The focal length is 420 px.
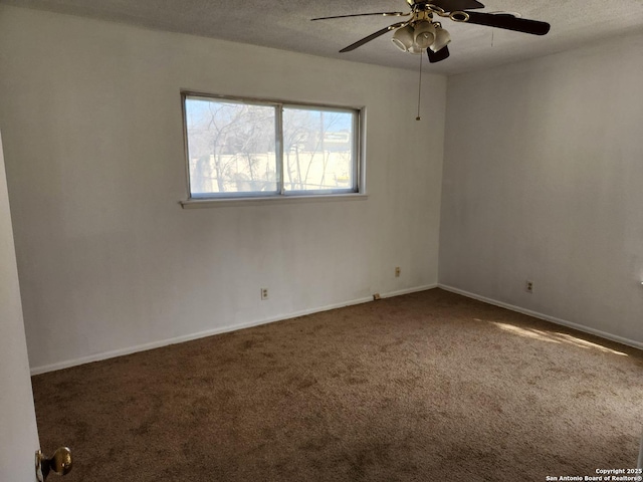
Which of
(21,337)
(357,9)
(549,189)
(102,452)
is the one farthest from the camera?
(549,189)

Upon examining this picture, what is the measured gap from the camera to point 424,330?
3.68 meters

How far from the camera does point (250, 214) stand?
3641 mm

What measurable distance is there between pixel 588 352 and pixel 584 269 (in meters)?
0.78

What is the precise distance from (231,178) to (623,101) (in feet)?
10.5

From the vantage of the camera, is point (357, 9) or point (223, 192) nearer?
point (357, 9)

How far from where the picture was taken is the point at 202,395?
2.64 metres

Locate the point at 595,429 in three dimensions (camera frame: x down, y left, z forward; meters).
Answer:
(1.04, -1.50, 2.28)

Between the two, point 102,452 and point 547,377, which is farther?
point 547,377

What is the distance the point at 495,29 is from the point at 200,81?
2.24 m

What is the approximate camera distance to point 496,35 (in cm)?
314

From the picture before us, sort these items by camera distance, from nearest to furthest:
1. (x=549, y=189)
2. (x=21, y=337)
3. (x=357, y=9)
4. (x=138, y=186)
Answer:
(x=21, y=337) → (x=357, y=9) → (x=138, y=186) → (x=549, y=189)

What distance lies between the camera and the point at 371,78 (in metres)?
4.13

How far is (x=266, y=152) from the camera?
12.2 feet

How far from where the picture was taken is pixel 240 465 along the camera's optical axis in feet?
6.64

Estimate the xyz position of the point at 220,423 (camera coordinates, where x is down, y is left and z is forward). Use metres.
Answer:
(1.03, 0.57, 2.36)

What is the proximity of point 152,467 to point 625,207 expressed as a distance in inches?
148

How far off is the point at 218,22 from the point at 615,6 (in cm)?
257

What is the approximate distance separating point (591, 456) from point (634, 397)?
2.70 feet

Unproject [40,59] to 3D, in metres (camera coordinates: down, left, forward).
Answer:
(-1.18, 1.83, 2.71)

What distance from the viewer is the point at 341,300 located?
4316 millimetres

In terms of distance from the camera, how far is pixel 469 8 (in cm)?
192
